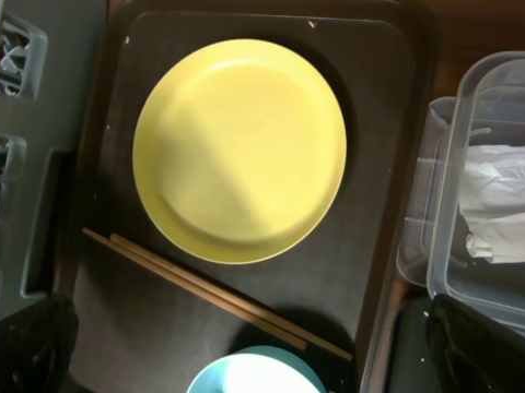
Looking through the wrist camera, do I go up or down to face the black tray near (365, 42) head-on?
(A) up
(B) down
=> A
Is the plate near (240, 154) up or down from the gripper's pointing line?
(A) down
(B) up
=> A
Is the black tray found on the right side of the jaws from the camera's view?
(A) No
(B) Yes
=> B
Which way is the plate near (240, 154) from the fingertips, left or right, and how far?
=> Left by 8 millimetres.
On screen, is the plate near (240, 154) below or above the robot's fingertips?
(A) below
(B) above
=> B
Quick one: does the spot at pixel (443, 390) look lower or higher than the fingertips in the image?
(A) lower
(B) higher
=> A
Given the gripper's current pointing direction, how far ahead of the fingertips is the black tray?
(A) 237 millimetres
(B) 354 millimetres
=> A
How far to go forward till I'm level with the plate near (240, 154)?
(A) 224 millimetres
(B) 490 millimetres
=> A
